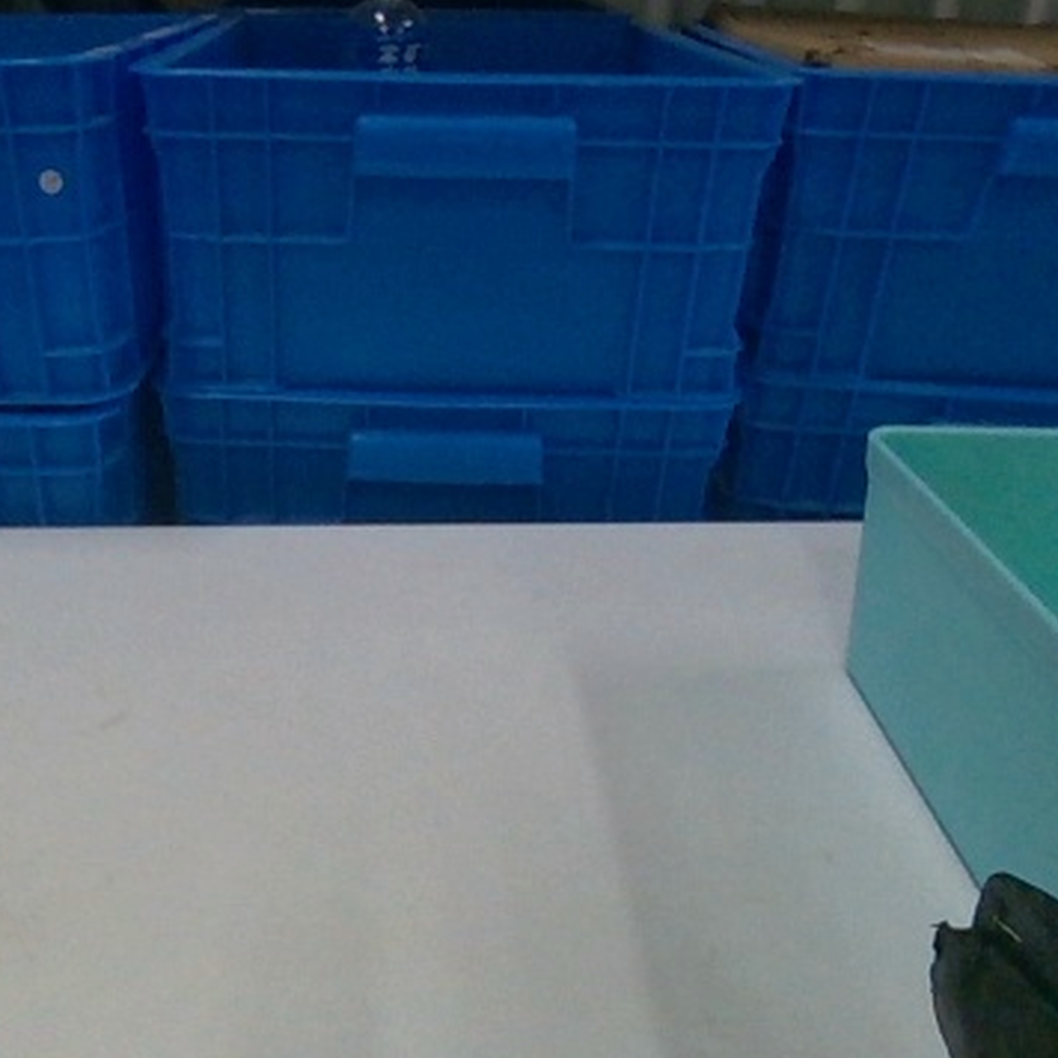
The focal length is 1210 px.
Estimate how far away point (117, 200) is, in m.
0.583
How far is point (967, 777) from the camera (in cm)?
39.7
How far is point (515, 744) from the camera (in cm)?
46.3
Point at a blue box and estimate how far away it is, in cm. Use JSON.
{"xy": [515, 218], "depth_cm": 59.6}
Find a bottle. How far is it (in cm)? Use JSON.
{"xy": [390, 25], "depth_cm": 83.5}
